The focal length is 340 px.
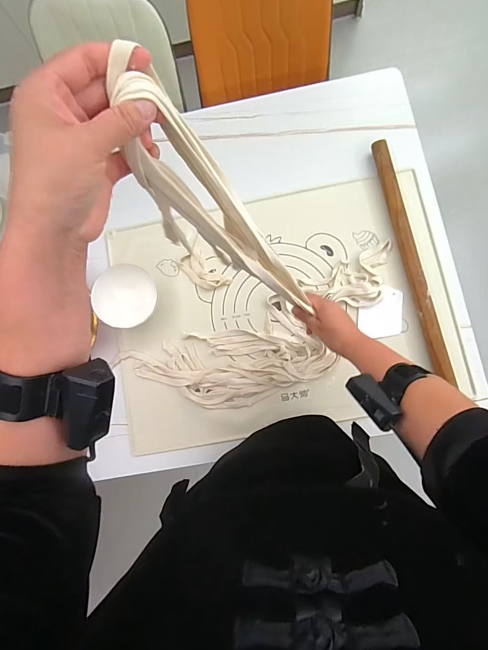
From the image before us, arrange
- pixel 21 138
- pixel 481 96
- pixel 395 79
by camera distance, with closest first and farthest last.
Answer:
pixel 21 138 → pixel 395 79 → pixel 481 96

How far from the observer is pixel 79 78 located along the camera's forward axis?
0.772ft

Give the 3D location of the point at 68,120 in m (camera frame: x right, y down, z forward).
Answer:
(-0.115, -0.135, 0.224)

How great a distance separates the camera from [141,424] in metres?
0.694

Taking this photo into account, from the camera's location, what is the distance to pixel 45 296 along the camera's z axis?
0.789 ft

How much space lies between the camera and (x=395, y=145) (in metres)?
0.732

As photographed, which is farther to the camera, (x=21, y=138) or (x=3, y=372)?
(x=3, y=372)

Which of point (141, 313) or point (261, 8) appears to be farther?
point (261, 8)

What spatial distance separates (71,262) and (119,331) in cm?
49.9

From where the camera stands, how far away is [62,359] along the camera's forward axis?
259mm

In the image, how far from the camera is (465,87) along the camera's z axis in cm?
152.2

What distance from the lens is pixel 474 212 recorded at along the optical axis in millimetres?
1693

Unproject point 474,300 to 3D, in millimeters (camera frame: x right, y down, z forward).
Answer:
(1291, -138, 1908)

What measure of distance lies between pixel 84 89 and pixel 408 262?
0.622m

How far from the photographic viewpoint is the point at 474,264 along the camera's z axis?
1.792 m

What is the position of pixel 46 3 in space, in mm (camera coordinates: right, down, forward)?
(-456, -742, 785)

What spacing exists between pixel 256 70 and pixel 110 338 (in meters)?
0.871

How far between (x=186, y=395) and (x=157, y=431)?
0.307 feet

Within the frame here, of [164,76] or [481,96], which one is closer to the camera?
[164,76]

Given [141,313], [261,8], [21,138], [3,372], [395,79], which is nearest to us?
[21,138]

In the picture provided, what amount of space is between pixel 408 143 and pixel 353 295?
0.357 m

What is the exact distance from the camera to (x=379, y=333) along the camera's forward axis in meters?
0.686

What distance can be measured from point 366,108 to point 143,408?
82.2cm
